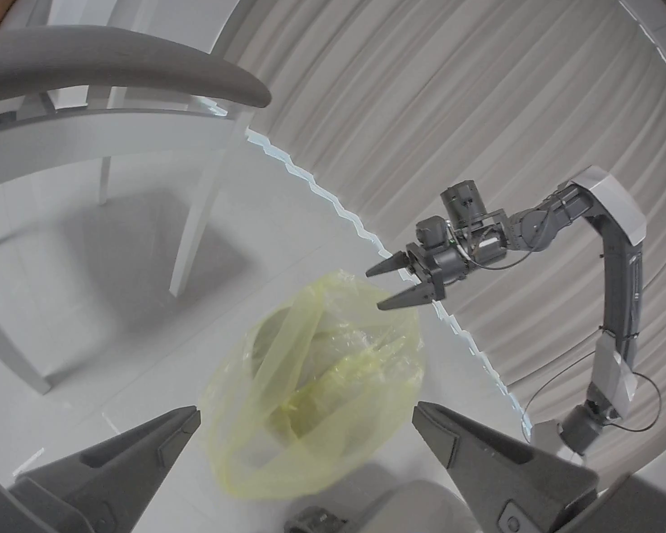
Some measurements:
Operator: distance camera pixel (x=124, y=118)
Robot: Roughly 12.8 cm from the viewpoint.
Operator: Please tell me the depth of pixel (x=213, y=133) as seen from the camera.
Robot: Looks like 24.3 cm.
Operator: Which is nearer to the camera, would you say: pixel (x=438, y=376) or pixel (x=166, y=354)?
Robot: It's pixel (x=166, y=354).
